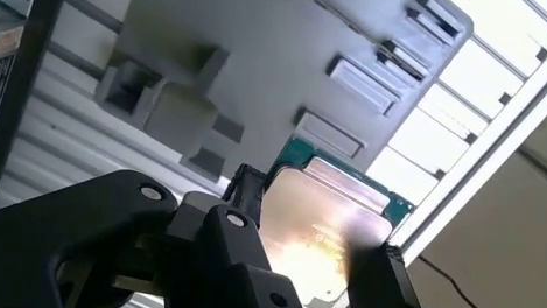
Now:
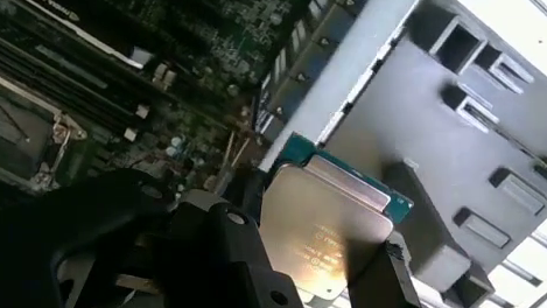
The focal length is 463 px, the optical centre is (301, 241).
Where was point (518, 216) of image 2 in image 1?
[365, 116]
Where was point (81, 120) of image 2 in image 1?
out of view
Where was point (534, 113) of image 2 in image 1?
out of view
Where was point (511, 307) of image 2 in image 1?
hidden
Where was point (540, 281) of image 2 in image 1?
[414, 207]
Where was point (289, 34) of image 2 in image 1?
out of view
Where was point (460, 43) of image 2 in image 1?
out of view
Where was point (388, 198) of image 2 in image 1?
moved
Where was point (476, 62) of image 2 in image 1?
out of view
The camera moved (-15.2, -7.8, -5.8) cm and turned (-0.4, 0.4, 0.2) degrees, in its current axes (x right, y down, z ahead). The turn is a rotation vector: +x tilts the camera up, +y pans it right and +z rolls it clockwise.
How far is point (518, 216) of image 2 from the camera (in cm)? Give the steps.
Same point in image 1: (365, 116)
Lens distortion: small
Without the rotation = (365, 116) rotated by (0.4, -0.4, -0.2) degrees = (361, 112)
Disparity in x = 361 - 518 = -157 px
Pixels from centre = 361 - 301 = 60 px
Depth = (focal length * move right - pixels from centre * move ahead) / disparity = (463 * (-15.2) - 60 * (-5.8)) / (-157) = (-7037.6 - (-348)) / (-157) = -6689.6 / (-157) = 42.6 cm
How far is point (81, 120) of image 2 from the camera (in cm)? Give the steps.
Same point in image 1: out of view, so can't triangulate
Depth by eye ~ 34.8 cm
